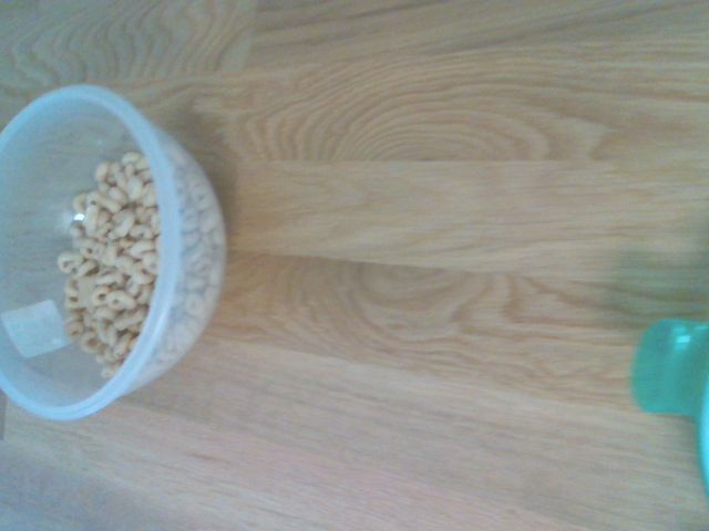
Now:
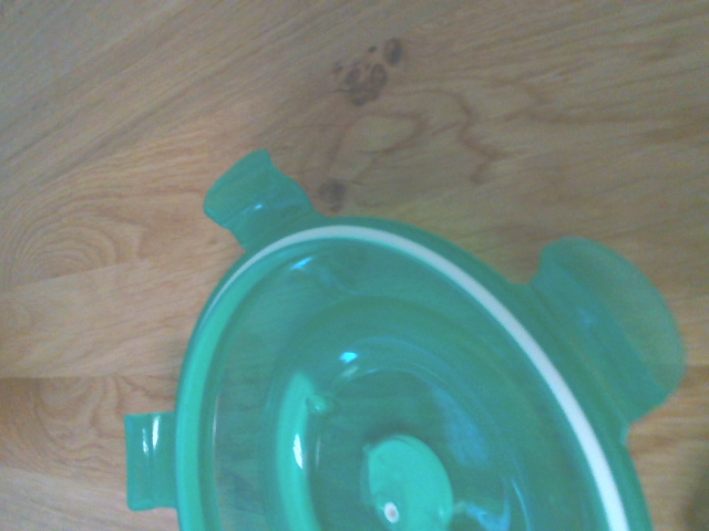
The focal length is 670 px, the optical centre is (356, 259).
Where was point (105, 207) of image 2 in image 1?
[541, 97]
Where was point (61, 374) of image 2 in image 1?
[410, 262]
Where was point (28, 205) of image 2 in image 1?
[389, 73]
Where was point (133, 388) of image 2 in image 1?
[544, 294]
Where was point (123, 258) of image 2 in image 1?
[560, 155]
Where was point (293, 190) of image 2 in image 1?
out of view
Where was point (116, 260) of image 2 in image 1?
[548, 156]
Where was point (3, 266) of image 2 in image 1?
[324, 132]
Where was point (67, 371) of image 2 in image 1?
[422, 260]
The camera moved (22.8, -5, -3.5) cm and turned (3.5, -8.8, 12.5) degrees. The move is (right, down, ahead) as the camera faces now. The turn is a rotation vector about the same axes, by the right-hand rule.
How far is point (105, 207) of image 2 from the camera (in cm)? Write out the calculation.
Same point in image 1: (541, 97)
Lens distortion: small
Without the rotation = (541, 97) rotated by (-3.5, 8.8, -12.5) degrees = (615, 84)
Parallax in x = 615 − 105 = 510 px
Pixels from centre = 615 − 356 = 259 px
Depth = (focal length × move right − pixels from centre × move ahead) ÷ parallax = (670 × 22.8 − 259 × (-3.5)) ÷ 510 = (15276 − (-906.5)) ÷ 510 = 16182.5 ÷ 510 = 31.7 cm
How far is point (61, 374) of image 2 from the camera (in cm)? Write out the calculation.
Same point in image 1: (410, 262)
Lens distortion: small
Without the rotation = (410, 262) rotated by (-3.5, 8.8, -12.5) degrees = (519, 280)
Parallax in x = 519 − 61 = 458 px
Pixels from centre = 519 − 356 = 163 px
Depth = (focal length × move right − pixels from centre × move ahead) ÷ parallax = (670 × 22.8 − 163 × (-3.5)) ÷ 458 = (15276 − (-570.5)) ÷ 458 = 15846.5 ÷ 458 = 34.6 cm
